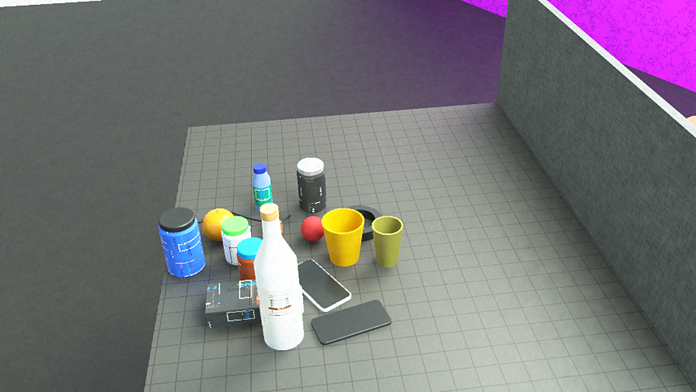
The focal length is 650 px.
As far as I can tell, point (169, 264) is 1.40 m from the camera.
As the crow flies, point (208, 226) to the bottle at (277, 285) is 0.39 m.
Of the bottle at (277, 285) and the cup at (343, 243), the lower depth value goes to the bottle.
The actual distance between the box at (232, 303) and point (321, 337) is close to 0.19 m.
The box at (232, 303) appears at a camera distance of 1.28 m.
From where the picture was taken, point (305, 187) is about 1.55 m away.
